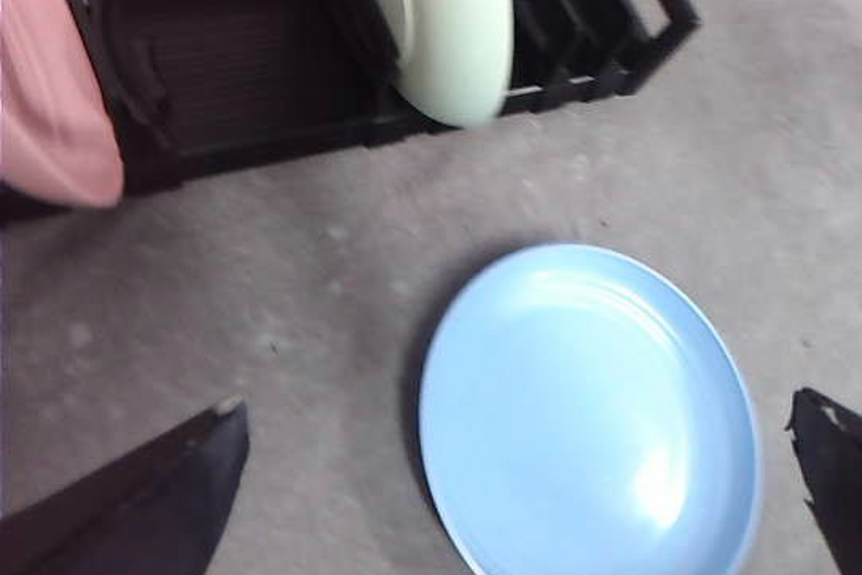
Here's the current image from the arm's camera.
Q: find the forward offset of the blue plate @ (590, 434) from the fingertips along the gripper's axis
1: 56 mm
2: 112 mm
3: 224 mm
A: 3
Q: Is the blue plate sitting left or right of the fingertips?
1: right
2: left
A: 1
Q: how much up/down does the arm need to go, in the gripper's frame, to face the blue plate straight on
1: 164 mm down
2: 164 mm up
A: 1
